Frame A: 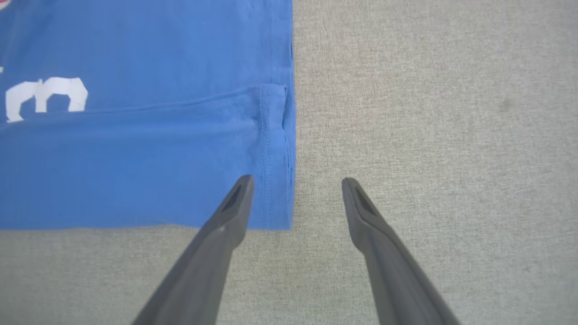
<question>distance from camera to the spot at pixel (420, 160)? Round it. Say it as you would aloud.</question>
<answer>Sixteen centimetres.</answer>
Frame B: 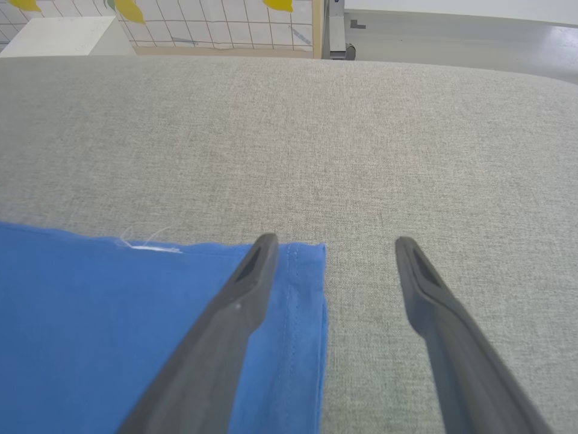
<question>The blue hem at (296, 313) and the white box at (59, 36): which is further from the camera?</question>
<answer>The white box.</answer>
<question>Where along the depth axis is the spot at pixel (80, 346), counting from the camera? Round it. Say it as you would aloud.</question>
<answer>Fifteen centimetres.</answer>
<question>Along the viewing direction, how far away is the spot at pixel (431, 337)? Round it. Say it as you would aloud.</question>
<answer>Seven centimetres.</answer>
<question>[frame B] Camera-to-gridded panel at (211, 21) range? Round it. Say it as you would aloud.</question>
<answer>Seventy centimetres.</answer>
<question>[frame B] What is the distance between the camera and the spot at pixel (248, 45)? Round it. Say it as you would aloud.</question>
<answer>Seventy-four centimetres.</answer>
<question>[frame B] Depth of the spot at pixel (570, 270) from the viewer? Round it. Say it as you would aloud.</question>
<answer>Fifteen centimetres.</answer>
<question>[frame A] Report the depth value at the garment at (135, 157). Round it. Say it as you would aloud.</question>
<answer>Seventeen centimetres.</answer>
